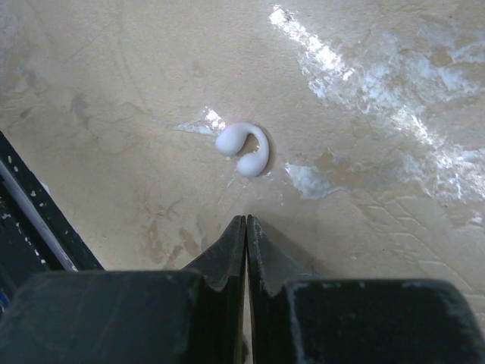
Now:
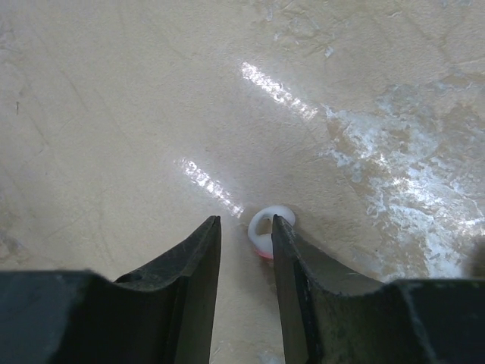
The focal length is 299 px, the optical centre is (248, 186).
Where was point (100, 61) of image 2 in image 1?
out of view
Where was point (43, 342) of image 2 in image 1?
on the gripper
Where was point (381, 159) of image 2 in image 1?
out of view
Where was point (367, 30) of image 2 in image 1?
out of view
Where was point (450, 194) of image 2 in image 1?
out of view
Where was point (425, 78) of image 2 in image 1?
out of view
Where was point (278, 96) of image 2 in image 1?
out of view
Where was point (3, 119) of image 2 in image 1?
out of view
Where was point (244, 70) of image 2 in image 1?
out of view
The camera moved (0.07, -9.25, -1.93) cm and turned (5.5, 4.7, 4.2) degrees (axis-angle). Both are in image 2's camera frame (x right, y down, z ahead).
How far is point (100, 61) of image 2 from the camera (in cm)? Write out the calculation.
Same point in image 1: out of view, so can't triangulate
Depth by eye ≈ 20.0 cm
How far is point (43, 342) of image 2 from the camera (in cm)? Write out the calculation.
Same point in image 1: it moves with the camera, so can't triangulate
Depth by eye ≈ 3.0 cm
